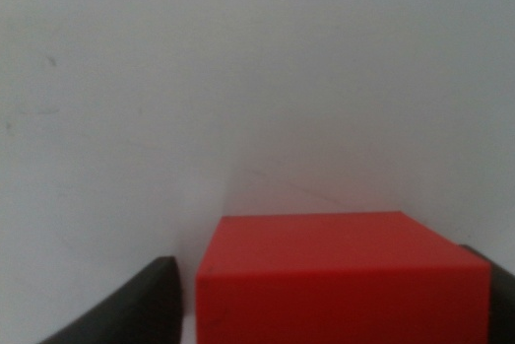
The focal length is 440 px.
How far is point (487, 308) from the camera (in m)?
0.09
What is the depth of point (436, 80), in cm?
12.6
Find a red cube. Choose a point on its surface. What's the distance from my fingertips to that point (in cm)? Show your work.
Where the fingertips would meet: at (323, 281), depth: about 11.9 cm
Red cube: at (341, 280), depth: about 8.3 cm
Ahead = object depth - fingertip depth = 8.3 - 11.9 = -3.6 cm
Right of the fingertips: about 0.2 cm
Down from the fingertips: about -0.9 cm
Distance = sqrt(ahead^2 + right^2 + down^2) = sqrt((-3.6)^2 + 0.2^2 + (-0.9)^2) = 3.7 cm
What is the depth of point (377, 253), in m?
0.09
